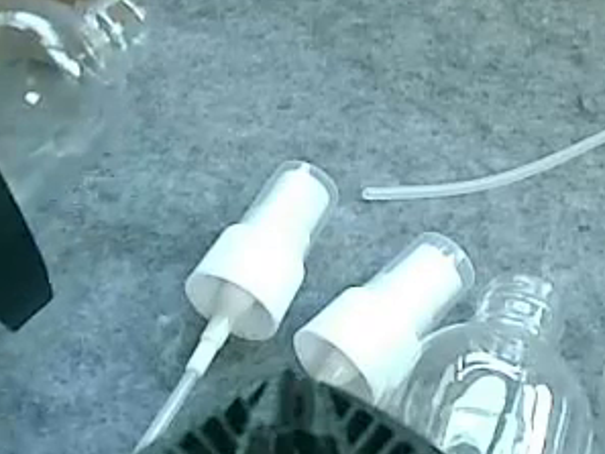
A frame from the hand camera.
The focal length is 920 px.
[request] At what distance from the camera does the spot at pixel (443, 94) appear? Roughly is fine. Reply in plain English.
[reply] I'd say 26 cm.
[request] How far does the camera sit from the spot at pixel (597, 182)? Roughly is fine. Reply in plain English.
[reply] Its depth is about 24 cm.
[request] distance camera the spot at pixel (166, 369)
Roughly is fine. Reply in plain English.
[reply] Approximately 21 cm.
